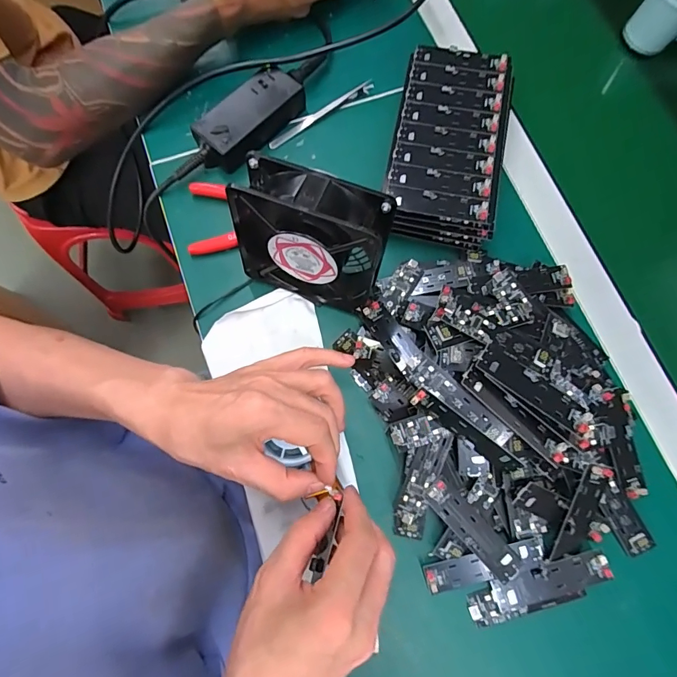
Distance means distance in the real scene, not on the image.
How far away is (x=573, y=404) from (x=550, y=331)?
67 mm

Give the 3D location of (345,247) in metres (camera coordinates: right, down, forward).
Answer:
(0.005, -0.067, 0.311)

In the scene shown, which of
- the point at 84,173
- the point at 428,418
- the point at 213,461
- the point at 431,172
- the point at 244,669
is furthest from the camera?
the point at 84,173

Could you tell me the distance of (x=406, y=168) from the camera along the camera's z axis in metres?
0.391

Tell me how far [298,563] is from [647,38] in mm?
642

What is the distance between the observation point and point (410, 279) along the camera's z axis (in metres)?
0.397

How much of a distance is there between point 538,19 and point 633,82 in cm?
15.5

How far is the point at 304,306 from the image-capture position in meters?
0.402

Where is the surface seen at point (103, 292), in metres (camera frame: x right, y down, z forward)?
(-0.576, -0.112, 1.039)

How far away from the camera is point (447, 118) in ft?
1.343

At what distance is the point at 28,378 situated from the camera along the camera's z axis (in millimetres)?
308

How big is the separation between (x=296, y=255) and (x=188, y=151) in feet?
0.701

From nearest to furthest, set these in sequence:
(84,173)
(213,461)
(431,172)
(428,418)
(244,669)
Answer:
(244,669) → (213,461) → (428,418) → (431,172) → (84,173)

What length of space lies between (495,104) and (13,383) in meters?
0.479

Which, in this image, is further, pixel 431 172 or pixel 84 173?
pixel 84 173

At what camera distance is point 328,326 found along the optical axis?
0.403 m

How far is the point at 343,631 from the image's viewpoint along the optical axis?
220mm

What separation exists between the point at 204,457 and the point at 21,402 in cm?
15.9

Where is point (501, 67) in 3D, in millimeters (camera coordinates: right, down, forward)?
(163, -270, 423)

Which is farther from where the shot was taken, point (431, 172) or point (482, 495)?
point (431, 172)

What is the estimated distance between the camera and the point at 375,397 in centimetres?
36.0

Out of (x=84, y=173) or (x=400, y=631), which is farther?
(x=84, y=173)

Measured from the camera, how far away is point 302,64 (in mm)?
451
